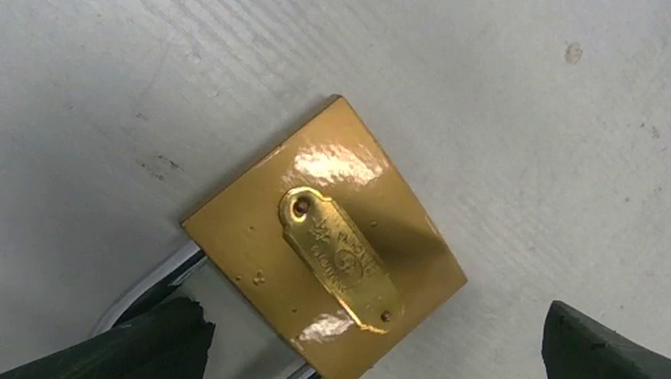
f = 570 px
1. Please tell me the depth of the spot at pixel (422, 327) as seen from the camera. Reply in plain English.
I'd say 178mm.
2. Which is farther away in this picture, the spot at pixel (251, 209) or the spot at pixel (117, 332)? Reply in plain English.
Looks like the spot at pixel (251, 209).
3. How far apart are the spot at pixel (334, 151) and the large brass padlock near (326, 253) in real space, point to point? Reply in plain English.
Approximately 26mm.
4. From where this photo was taken, how far away is the large brass padlock near (326, 253)? Reply in plain English.
Close to 148mm.
